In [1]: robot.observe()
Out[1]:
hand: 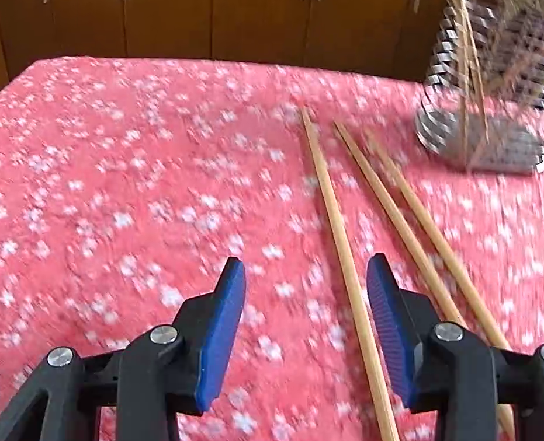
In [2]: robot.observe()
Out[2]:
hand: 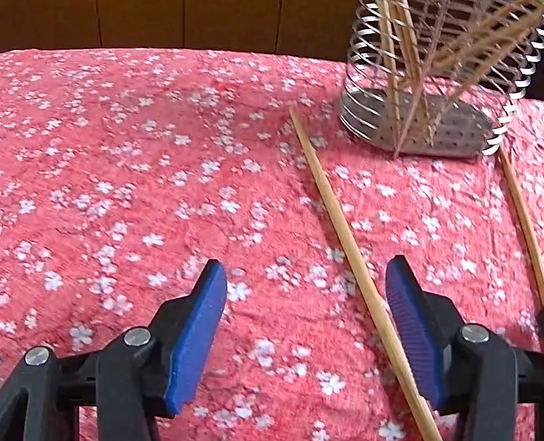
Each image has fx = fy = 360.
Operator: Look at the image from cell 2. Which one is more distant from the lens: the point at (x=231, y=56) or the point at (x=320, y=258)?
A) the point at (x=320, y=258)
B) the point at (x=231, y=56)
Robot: B) the point at (x=231, y=56)
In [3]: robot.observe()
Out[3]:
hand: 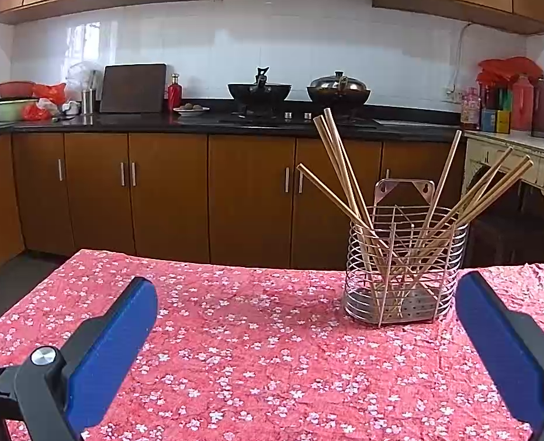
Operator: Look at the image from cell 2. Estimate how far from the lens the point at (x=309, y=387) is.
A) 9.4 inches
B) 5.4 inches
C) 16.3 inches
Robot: B) 5.4 inches
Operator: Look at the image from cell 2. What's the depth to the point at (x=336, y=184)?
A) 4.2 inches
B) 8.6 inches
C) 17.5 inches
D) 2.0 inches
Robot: B) 8.6 inches
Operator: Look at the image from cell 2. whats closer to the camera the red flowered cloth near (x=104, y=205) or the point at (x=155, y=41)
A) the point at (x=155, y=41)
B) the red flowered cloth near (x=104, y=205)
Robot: B) the red flowered cloth near (x=104, y=205)
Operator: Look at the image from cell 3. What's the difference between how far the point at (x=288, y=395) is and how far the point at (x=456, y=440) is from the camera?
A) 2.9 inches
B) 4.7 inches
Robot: A) 2.9 inches
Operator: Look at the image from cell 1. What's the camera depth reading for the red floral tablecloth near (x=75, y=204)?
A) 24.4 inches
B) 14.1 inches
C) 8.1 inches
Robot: C) 8.1 inches
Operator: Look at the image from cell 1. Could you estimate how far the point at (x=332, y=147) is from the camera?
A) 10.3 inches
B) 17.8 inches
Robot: A) 10.3 inches
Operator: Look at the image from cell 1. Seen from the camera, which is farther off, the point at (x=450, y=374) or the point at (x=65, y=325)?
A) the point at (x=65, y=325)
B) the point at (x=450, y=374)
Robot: A) the point at (x=65, y=325)
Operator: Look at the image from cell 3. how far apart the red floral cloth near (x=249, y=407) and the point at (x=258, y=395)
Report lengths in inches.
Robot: 0.7 inches
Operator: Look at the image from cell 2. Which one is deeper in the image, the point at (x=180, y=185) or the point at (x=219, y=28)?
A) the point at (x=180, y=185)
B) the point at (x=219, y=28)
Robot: B) the point at (x=219, y=28)
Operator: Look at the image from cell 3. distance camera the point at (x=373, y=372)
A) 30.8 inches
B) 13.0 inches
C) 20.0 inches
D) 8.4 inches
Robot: B) 13.0 inches
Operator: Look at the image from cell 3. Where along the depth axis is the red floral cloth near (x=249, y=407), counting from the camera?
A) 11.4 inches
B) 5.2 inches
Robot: A) 11.4 inches
